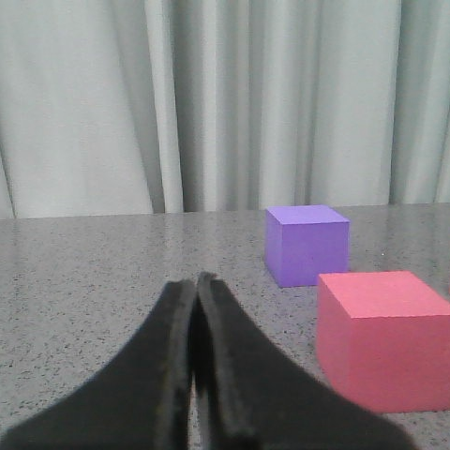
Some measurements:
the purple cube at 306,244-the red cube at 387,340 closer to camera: the red cube
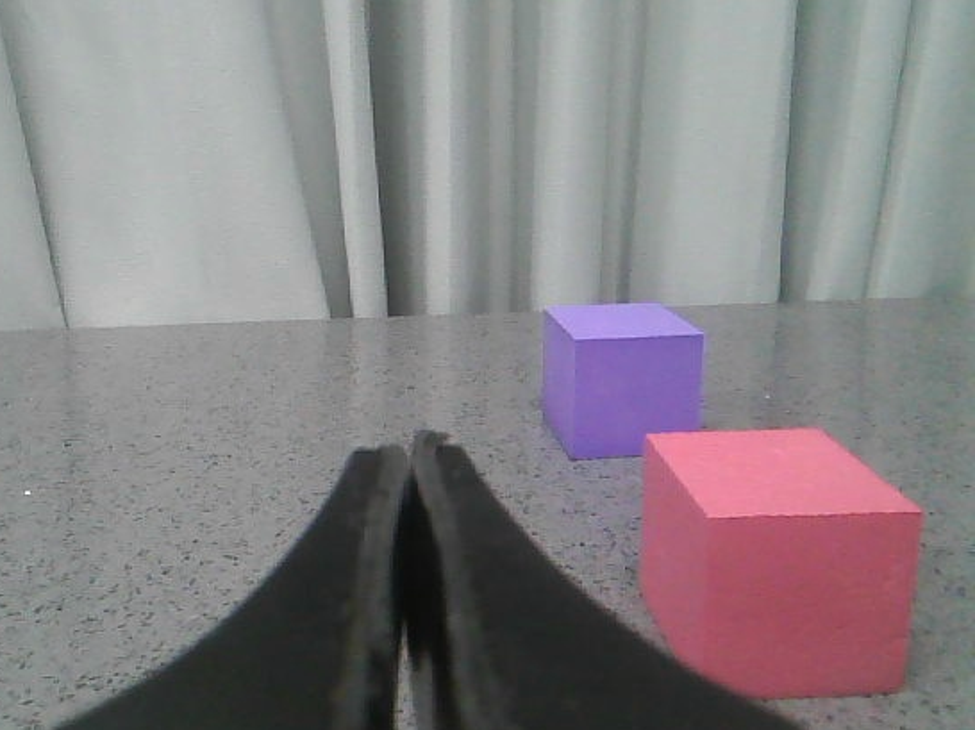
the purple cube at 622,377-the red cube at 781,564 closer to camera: the red cube
